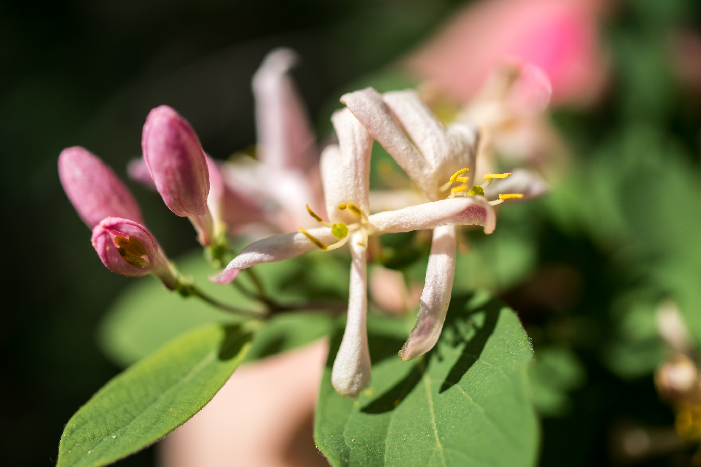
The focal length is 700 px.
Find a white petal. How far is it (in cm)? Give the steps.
Position in the image: (355, 329)
Edges: (349, 396), (360, 234)
Size in the image = √((360 − 349)² + (396 − 234)²) = 162 px
Actual size ≈ 1.3 cm
Distance from the camera = focal length × actual size ÷ size in the image = 700 × 1.3 ÷ 162 = 5.6 cm
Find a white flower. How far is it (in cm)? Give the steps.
Position in the image: (355, 232)
Edges: (332, 381), (370, 138)
Size in the image = √((370 − 332)² + (381 − 138)²) = 246 px
Actual size ≈ 2.1 cm
Distance from the camera = focal length × actual size ÷ size in the image = 700 × 2.1 ÷ 246 = 6.0 cm
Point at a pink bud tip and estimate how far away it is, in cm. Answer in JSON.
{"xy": [176, 161], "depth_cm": 5.5}
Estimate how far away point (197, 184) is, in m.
0.057
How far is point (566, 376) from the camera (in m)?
0.089
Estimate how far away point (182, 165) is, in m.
0.055
